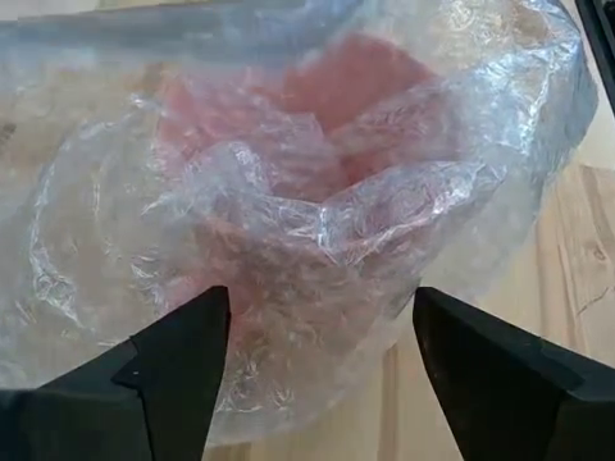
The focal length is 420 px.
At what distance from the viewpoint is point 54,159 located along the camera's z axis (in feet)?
0.73

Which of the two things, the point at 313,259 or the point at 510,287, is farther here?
the point at 510,287

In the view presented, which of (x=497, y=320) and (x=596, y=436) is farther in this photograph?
(x=497, y=320)

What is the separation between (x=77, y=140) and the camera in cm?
22.9

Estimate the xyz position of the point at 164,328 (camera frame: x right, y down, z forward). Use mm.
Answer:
(-27, 19, 78)

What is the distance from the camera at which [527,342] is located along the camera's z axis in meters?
0.07

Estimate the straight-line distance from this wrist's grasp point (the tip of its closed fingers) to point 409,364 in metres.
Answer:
0.09

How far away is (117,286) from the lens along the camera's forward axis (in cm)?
17.6

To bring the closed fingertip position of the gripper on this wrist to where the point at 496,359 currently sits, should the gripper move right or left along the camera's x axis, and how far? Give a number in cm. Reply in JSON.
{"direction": "right", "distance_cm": 2.8}

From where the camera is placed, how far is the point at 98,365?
63 millimetres

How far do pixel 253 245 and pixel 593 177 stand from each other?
0.23 meters

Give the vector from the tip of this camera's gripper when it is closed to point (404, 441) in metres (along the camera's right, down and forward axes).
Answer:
(0.034, 0.064, 0.056)

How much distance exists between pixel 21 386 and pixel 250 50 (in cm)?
23.5

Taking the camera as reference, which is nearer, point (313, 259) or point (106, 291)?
point (313, 259)

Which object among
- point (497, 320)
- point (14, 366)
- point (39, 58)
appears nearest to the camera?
point (497, 320)

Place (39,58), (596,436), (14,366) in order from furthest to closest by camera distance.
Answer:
1. (39,58)
2. (14,366)
3. (596,436)

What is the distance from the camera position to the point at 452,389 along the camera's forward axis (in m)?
0.09

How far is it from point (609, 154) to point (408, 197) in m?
0.22

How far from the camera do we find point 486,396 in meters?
0.08

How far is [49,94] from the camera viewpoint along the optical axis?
9.95 inches

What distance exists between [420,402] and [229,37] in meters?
0.26

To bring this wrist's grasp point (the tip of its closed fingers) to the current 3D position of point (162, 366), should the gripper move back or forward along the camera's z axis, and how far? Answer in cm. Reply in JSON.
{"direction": "back", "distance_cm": 4.6}

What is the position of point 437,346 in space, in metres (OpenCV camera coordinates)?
(0.029, 0.026, 0.095)

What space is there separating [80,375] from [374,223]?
6.7 centimetres

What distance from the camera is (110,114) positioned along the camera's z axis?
24.2cm

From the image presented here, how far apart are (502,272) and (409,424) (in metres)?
0.09

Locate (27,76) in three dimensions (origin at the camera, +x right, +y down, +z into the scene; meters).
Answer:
(-0.182, -0.101, 0.260)
